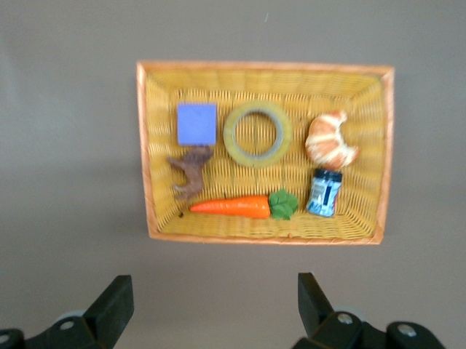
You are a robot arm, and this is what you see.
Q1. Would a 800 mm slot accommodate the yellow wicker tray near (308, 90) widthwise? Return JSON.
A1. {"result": true}

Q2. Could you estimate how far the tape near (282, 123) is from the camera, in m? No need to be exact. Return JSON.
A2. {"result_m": 0.46}

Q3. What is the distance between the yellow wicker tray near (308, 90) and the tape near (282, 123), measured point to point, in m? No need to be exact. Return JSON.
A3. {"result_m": 0.07}

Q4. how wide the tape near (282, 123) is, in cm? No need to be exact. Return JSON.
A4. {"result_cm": 11}

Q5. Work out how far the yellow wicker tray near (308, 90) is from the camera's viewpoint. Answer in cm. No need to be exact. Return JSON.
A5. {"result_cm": 47}

